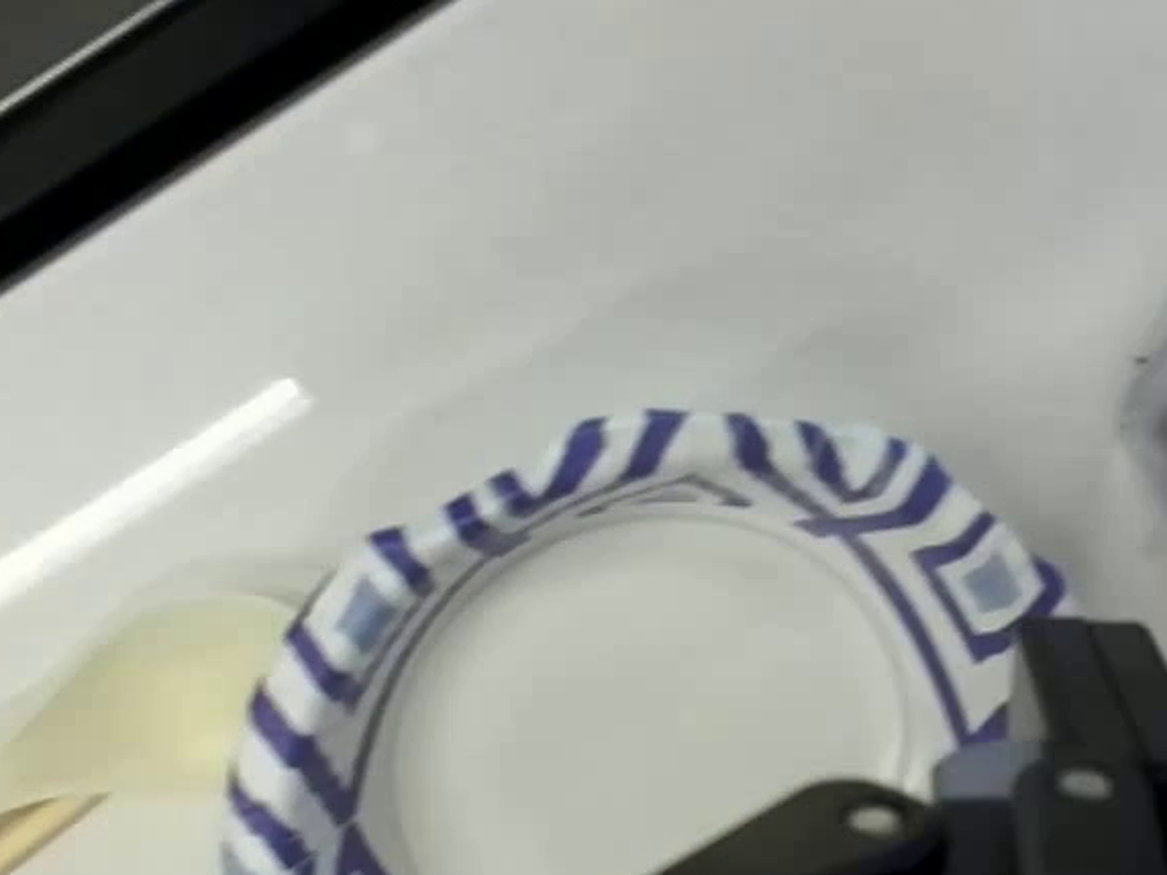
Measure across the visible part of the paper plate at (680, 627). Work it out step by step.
Physical span ≈ 12.9 cm
Edge pixels: (223, 847), (977, 504)
Span in pixels = sqrt((977 - 223)^2 + (847 - 504)^2) = 828 px
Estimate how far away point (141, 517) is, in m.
0.25
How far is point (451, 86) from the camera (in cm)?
23.5
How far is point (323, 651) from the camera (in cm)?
22.3
